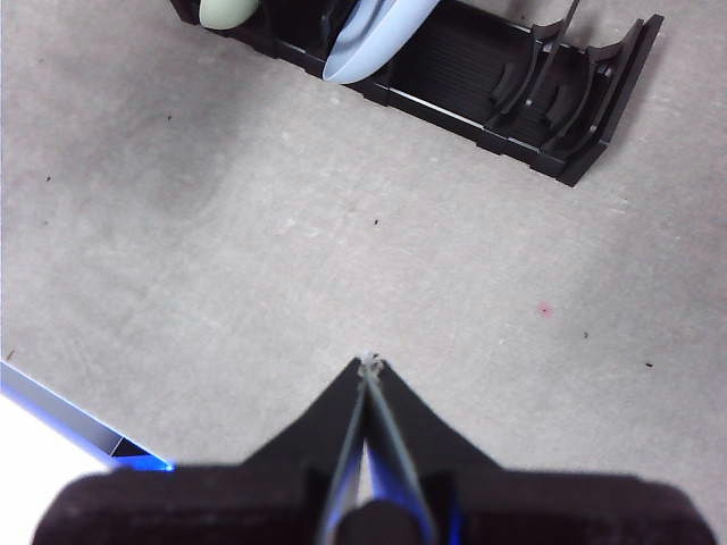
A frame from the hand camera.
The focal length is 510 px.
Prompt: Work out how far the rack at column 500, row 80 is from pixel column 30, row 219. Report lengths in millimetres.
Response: 437

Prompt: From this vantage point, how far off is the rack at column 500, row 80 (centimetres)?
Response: 45.7

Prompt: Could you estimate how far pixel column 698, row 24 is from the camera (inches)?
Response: 18.7

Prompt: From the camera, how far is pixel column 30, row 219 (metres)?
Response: 0.458

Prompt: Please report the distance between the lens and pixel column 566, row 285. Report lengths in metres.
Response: 0.430

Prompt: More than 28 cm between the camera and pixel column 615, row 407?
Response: Yes

